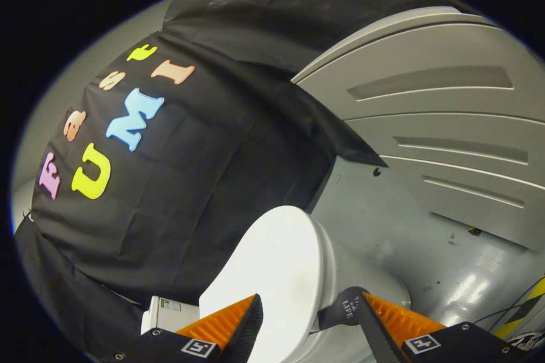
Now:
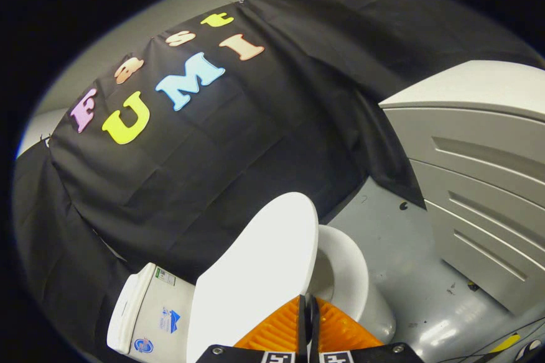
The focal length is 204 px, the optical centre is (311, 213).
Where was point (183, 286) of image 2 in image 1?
[188, 309]
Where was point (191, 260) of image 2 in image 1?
[196, 286]
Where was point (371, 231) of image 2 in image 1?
[354, 208]
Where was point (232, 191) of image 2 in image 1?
[211, 210]
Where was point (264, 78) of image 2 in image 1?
[203, 94]
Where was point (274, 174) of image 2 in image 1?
[244, 182]
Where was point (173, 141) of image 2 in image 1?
[140, 179]
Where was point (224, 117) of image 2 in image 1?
[178, 143]
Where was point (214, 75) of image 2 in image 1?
[155, 106]
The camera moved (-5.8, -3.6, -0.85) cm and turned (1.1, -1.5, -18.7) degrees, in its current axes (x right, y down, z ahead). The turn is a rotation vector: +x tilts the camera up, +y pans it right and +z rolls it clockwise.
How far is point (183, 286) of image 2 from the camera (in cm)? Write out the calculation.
In image 1: (188, 309)
Lens distortion: too large to triangulate
Estimated depth ≈ 46.8 cm
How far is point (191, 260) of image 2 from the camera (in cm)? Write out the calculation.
In image 1: (196, 286)
Lens distortion: too large to triangulate
Estimated depth ≈ 105.4 cm
